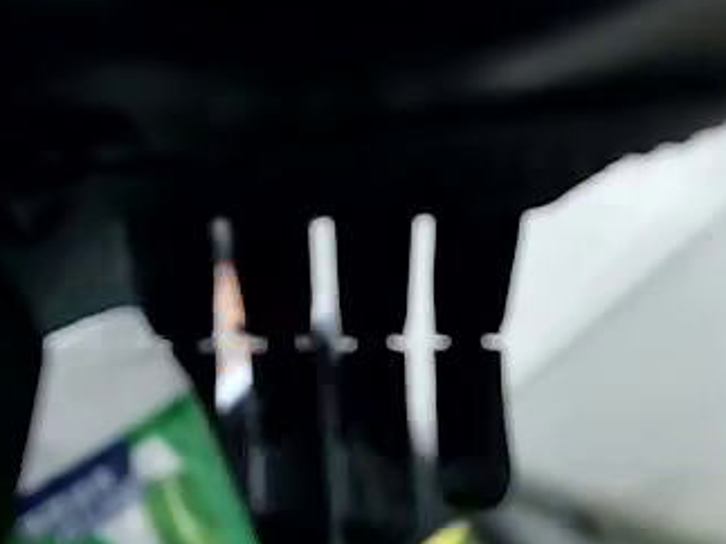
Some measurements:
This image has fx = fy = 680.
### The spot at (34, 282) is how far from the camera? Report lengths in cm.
6.7 cm

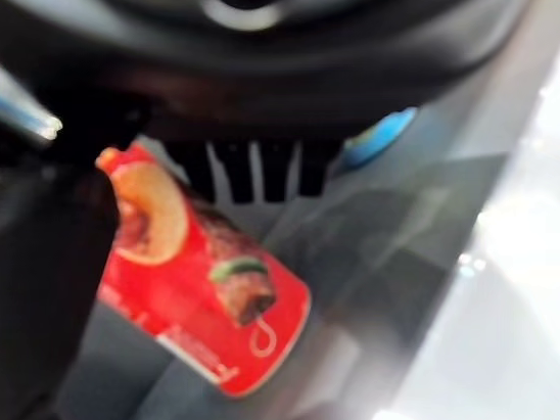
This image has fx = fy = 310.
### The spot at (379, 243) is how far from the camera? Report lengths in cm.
12.8 cm

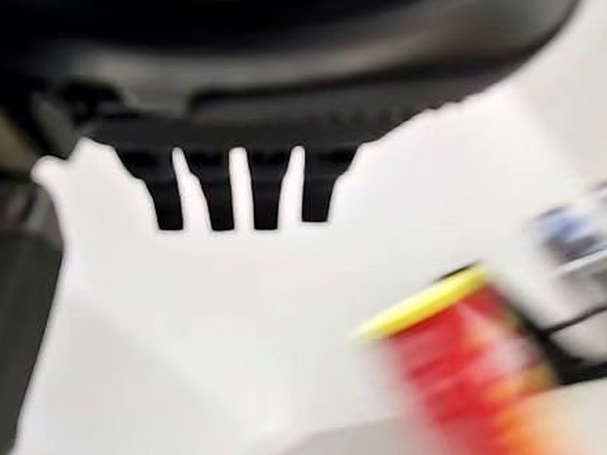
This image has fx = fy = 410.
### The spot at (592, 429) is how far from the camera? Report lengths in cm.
41.5 cm

